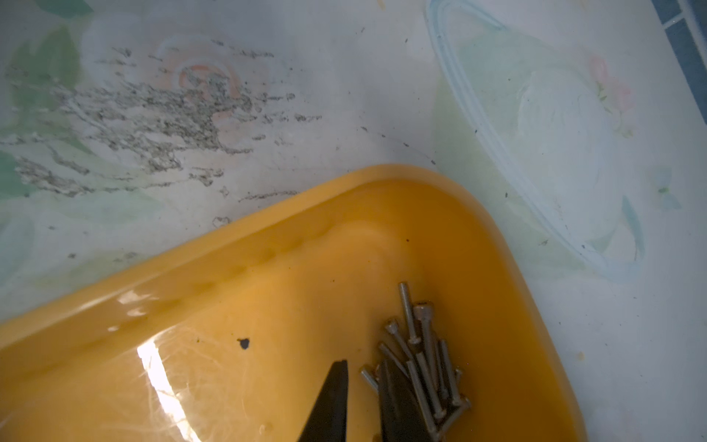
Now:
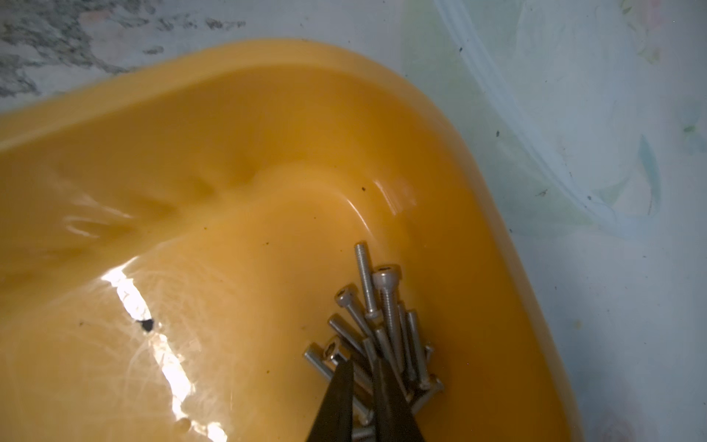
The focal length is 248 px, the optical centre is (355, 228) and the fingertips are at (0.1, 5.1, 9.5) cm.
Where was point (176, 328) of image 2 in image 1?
[265, 348]
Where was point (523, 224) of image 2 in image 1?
[530, 268]
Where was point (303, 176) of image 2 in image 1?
[362, 230]
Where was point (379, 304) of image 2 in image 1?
[418, 333]
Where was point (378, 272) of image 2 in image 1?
[418, 306]
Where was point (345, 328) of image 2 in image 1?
[392, 351]
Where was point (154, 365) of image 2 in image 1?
[247, 377]
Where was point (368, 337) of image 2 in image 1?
[410, 360]
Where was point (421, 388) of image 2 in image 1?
[453, 404]
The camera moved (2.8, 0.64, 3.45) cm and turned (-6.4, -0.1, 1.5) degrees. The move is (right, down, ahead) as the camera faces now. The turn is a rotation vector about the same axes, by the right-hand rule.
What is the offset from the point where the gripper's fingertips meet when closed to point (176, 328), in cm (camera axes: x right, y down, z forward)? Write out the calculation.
Match in image 1: (265, 348)
Lens distortion: small
Corrected for the turn = (265, 348) rotated by (6.4, 0.1, -1.5) degrees = (272, 318)
Shift in x = 272 − 176 = 96 px
Pixels from centre = 272 − 355 = -83 px
Depth = (focal length × move right − pixels from centre × move ahead) / shift = (248 × 2.8 − (-83) × 3.45) / 96 = (694.4 − (-286.35)) / 96 = 980.75 / 96 = 10.2 cm
Right of the camera ≈ -7.4 cm
Down from the camera ≈ 3.9 cm
Offset = (right, down, depth) − fingertips = (-7.4, 3.9, 10.2) − (0.1, 5.1, 9.5) = (-7.5, -1.2, 0.7) cm
Would closing now pinch that exact spot? no
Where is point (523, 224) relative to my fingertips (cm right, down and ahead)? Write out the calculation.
Match in image 1: (530, 268)
Lens distortion: small, but non-square pixels can throw off triangulation
Estimated depth ≈ 15.6 cm
Right of the camera = (x − centre x) × depth / focal length = (523 − 355) × 15.6 / 248 = 10.6 cm
Down from the camera = (y − centre y) × depth / focal length = (224 − 228) × 15.6 / 248 = -0.3 cm
Offset = (right, down, depth) − fingertips = (10.6, -0.3, 15.6) − (0.1, 5.1, 9.5) = (10.5, -5.4, 6.1) cm
Would closing now pinch that exact spot? no
